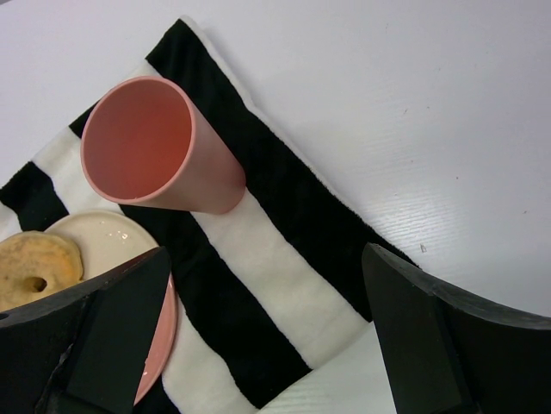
1. How long would a straight line from the bagel at (34, 267) to the pink cup at (159, 147) be? I need it in cm. Digits only.
18.7
2. The bagel at (34, 267) vs the pink cup at (159, 147): how much deeper into the scene is the first? I need it in cm. Digits only.
5.2
3. Tell me the distance between the camera and the surface at (427, 25). I need it in cm. Digits only.
31.6
